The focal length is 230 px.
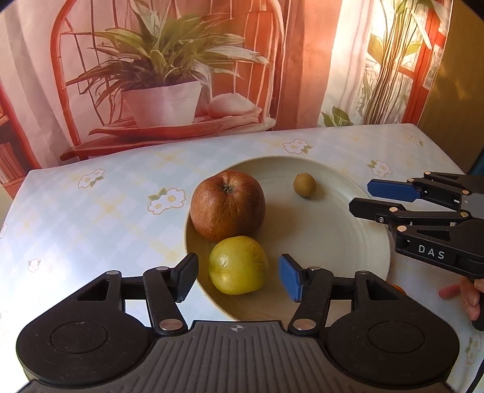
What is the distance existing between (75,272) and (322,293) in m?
0.230

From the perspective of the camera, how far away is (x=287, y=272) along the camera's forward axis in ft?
0.391

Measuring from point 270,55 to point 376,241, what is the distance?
33.3cm

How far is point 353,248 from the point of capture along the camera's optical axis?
20.0 centimetres

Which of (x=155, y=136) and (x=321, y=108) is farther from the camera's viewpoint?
(x=321, y=108)

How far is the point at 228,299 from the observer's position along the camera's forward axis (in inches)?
6.33

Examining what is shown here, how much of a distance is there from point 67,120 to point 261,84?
379mm

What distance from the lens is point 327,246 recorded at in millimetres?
205

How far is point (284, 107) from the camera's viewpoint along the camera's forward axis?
16.63 inches

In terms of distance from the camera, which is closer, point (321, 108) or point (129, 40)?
point (129, 40)

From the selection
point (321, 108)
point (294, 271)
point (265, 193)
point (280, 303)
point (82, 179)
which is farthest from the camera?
point (321, 108)

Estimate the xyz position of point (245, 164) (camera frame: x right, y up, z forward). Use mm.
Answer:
(9, 44, 247)

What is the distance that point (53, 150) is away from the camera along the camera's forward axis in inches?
13.78

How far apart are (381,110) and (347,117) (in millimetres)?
111

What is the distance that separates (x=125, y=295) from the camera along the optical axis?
8.5 cm

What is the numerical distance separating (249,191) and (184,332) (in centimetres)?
13.2

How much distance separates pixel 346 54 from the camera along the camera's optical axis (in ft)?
1.124

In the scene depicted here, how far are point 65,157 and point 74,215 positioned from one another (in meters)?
0.246

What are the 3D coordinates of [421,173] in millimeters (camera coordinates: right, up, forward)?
(318, 54, 291)

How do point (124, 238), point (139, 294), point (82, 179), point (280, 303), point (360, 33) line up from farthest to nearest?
point (360, 33)
point (82, 179)
point (124, 238)
point (280, 303)
point (139, 294)

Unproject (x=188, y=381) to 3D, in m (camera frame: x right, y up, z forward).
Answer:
(-0.011, -0.040, 0.039)

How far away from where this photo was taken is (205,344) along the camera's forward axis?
0.172 ft

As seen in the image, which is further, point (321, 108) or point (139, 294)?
point (321, 108)
